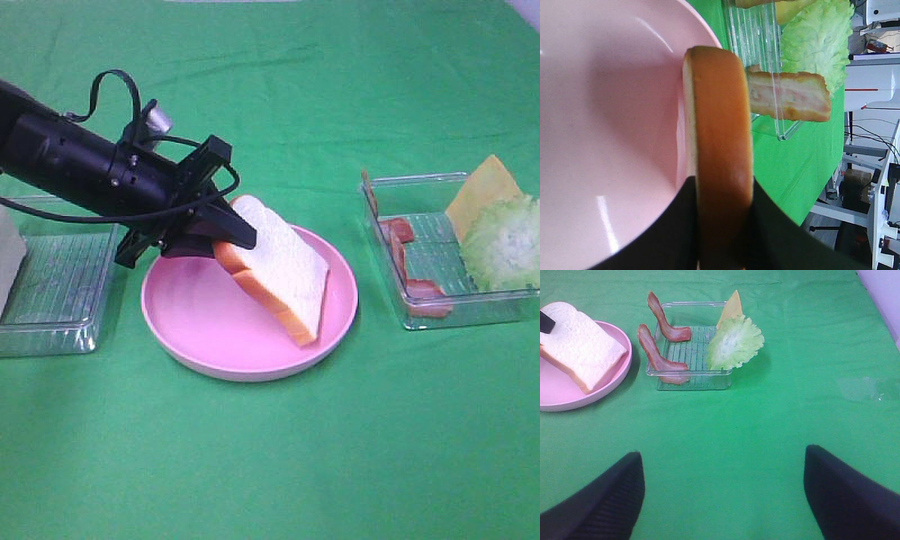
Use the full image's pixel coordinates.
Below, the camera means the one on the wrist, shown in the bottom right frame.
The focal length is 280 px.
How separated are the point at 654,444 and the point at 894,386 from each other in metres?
0.388

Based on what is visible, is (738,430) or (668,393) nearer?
(738,430)

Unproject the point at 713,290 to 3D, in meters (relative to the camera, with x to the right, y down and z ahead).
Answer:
(-0.016, -0.244, 0.657)

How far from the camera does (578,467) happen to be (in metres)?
0.375

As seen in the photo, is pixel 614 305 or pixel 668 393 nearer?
pixel 668 393

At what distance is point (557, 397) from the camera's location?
44.3 centimetres

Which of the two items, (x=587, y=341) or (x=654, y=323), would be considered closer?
(x=587, y=341)

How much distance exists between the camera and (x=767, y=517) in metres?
0.330

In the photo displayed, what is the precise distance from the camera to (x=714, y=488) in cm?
35.3

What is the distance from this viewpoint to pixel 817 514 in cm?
10.9

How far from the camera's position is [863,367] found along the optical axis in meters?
0.489

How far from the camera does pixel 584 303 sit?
2.055ft

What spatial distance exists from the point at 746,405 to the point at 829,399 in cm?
13.2

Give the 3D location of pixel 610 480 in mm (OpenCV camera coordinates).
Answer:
(-35, 28, 91)

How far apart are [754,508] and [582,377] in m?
0.322

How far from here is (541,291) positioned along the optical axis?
2.170 ft

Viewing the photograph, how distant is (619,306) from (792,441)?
469mm
